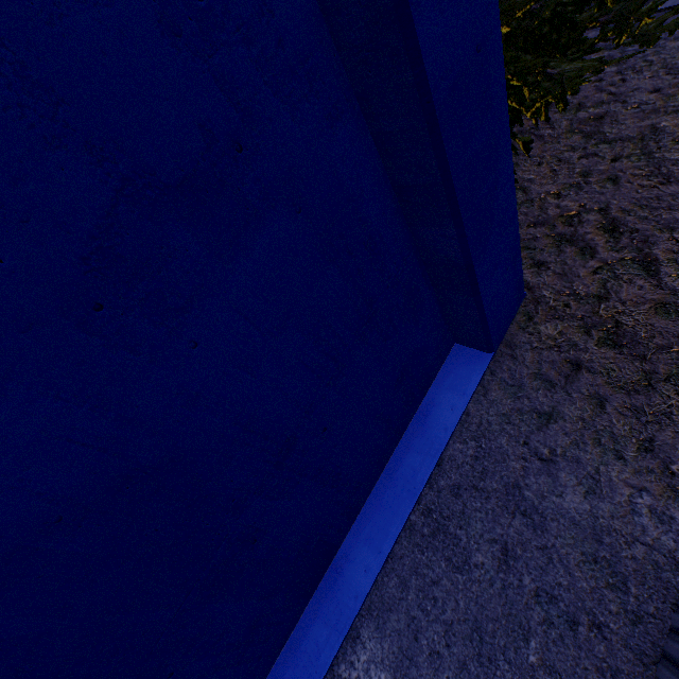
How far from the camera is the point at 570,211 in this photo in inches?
189

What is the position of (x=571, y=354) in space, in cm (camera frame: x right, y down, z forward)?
(261, 17, 383)

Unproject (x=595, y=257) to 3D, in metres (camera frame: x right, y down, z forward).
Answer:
(3.23, -1.04, 4.29)

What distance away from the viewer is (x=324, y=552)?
3.62 m

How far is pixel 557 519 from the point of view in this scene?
315cm

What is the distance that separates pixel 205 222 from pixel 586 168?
5.82 m

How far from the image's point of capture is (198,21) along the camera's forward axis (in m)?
1.48

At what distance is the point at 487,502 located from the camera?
3.47 m

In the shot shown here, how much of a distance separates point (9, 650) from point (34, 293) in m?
1.79

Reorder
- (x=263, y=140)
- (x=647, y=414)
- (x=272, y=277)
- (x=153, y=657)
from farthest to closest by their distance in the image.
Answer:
(x=647, y=414) → (x=153, y=657) → (x=272, y=277) → (x=263, y=140)

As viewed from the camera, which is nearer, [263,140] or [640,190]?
[263,140]

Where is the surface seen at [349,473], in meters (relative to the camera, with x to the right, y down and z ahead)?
(0.10, 1.39, 3.53)

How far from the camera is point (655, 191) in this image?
437 centimetres

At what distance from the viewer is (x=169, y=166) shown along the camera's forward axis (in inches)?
61.3

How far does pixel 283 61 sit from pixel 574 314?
400cm

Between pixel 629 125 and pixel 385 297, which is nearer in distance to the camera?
pixel 385 297

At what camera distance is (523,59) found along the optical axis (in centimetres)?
475

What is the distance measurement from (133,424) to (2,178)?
118 cm

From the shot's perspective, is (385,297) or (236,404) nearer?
(236,404)

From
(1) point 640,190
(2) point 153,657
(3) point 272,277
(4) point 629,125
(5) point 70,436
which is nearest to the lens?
(5) point 70,436

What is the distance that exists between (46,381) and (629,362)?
15.6ft

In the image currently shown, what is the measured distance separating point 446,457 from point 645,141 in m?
5.29

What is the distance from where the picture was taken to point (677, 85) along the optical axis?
16.6 feet
